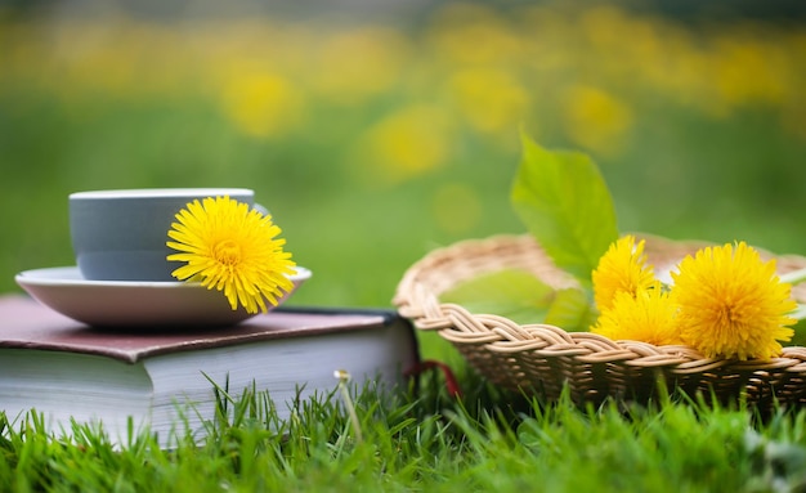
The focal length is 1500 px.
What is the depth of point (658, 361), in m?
0.65
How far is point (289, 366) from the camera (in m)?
0.72
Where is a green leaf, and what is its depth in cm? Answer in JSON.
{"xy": [565, 207], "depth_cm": 77.9}
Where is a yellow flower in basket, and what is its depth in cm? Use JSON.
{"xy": [733, 303], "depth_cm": 65.0}
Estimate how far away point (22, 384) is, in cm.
70.8
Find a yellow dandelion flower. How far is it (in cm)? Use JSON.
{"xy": [232, 251], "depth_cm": 69.0}
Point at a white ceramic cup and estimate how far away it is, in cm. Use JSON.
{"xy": [133, 229], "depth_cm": 71.4}
